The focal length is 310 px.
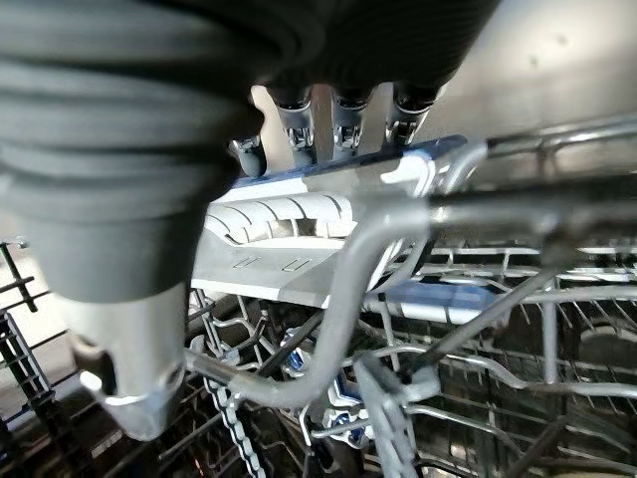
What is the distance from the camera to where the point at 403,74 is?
0.086 metres

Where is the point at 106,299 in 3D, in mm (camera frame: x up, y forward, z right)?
(-9, 62, -39)

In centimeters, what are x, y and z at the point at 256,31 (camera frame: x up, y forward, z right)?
(3.5, 5.0, -0.7)

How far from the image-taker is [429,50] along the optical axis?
3.00 inches

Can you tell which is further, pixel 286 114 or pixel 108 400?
pixel 286 114

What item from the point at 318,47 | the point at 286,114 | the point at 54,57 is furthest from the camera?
the point at 286,114

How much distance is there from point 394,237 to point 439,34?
47 mm

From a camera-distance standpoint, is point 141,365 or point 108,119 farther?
point 141,365

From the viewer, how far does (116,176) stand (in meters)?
0.052

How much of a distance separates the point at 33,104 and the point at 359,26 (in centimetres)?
5.9

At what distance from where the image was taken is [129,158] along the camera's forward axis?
51mm

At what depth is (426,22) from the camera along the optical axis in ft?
0.218

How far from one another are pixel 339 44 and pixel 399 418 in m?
0.158

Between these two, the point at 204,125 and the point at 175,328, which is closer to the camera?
the point at 204,125

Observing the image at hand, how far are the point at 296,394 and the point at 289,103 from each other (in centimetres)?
12.2

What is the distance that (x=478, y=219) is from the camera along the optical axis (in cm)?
5.7

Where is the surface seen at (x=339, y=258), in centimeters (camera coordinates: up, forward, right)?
(-0.1, 7.9, 0.9)

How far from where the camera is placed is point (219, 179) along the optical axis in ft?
0.204

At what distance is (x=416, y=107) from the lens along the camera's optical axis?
135mm

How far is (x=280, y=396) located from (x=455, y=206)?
8.7 centimetres

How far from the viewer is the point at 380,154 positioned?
143 millimetres

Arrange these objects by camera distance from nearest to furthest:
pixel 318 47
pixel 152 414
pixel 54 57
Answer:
1. pixel 54 57
2. pixel 318 47
3. pixel 152 414
